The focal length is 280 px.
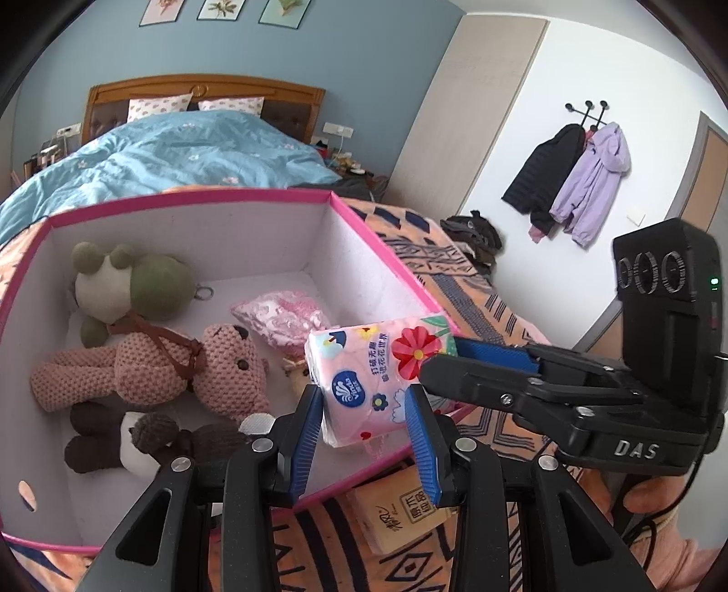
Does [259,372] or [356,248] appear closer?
[259,372]

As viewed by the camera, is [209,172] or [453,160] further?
[453,160]

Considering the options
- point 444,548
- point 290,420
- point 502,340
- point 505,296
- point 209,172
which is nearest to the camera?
point 290,420

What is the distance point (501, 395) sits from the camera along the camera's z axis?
3.77 inches

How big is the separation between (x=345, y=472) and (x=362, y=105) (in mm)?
2337

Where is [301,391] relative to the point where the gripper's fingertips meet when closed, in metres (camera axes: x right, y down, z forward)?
(-0.046, 0.016, 0.064)

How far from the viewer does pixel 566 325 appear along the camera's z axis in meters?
1.229

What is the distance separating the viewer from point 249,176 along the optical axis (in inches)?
32.54

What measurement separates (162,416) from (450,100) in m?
2.413

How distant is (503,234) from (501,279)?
0.284m

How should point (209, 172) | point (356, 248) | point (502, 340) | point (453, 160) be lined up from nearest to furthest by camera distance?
point (356, 248)
point (502, 340)
point (209, 172)
point (453, 160)

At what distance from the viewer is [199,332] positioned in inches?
8.57

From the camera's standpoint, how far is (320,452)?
0.188 metres

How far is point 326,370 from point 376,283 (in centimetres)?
12.8

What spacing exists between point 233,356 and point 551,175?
1611 millimetres

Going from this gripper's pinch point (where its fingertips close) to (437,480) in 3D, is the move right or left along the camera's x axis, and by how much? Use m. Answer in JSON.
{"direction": "right", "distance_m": 0.020}

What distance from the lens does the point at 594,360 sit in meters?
0.132

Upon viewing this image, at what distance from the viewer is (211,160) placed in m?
0.841

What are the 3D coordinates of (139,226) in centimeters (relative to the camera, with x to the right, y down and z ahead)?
(-19.3, -8.1, 17.1)

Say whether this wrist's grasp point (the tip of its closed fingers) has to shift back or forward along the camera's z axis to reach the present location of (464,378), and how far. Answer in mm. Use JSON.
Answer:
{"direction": "back", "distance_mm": 25}

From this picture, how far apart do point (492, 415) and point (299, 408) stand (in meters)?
0.252

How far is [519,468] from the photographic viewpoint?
0.068 meters

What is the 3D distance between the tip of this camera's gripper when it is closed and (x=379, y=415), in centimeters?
1.3

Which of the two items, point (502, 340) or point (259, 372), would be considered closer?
point (259, 372)

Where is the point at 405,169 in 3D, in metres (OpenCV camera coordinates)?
(0.333, -1.297, 2.130)

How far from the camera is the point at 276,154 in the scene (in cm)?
113.5

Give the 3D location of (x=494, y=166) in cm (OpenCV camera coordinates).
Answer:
(82.7, -99.5, 146.8)
